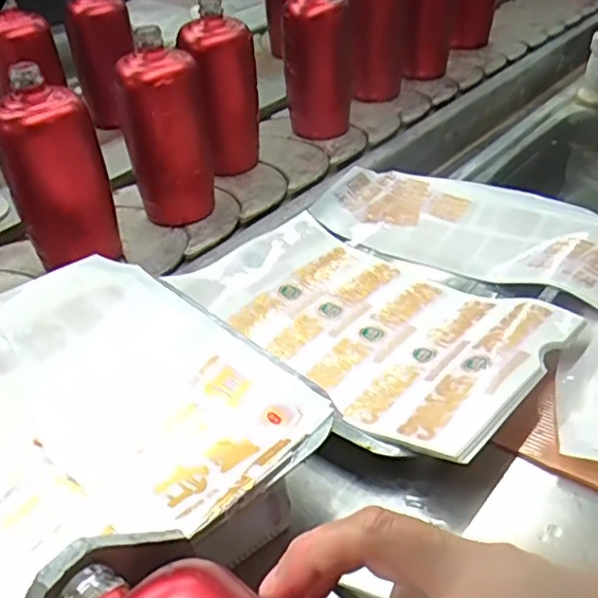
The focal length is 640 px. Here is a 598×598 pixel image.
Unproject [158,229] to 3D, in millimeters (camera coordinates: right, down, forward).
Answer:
(-151, -75, 685)

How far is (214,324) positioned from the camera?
0.47m

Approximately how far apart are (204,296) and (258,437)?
208 mm

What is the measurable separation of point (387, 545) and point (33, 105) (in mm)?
477

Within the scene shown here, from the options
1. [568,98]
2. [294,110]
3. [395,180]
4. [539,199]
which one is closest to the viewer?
[539,199]

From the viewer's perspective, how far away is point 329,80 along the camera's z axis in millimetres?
814

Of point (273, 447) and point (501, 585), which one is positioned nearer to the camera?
point (501, 585)

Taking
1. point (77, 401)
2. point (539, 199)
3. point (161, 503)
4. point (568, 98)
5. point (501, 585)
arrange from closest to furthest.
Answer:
point (501, 585) → point (161, 503) → point (77, 401) → point (539, 199) → point (568, 98)

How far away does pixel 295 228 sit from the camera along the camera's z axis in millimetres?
657

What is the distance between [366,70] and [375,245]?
40.8cm

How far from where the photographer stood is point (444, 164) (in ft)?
3.04

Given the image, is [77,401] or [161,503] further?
[77,401]

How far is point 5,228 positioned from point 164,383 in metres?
0.36

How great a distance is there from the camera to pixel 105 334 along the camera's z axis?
0.49 m

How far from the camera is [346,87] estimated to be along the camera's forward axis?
866mm

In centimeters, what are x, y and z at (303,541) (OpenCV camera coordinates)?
(0.2, 8.7, 23.0)

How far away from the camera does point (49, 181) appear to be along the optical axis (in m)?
0.57

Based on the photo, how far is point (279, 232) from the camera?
0.65 meters

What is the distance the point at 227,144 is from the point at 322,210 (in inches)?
6.54

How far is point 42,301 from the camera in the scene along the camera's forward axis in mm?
508

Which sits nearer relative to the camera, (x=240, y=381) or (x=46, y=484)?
(x=46, y=484)

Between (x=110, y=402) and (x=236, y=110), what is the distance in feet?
1.38

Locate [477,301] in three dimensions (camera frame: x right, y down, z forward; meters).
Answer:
(0.154, 0.002, 0.553)
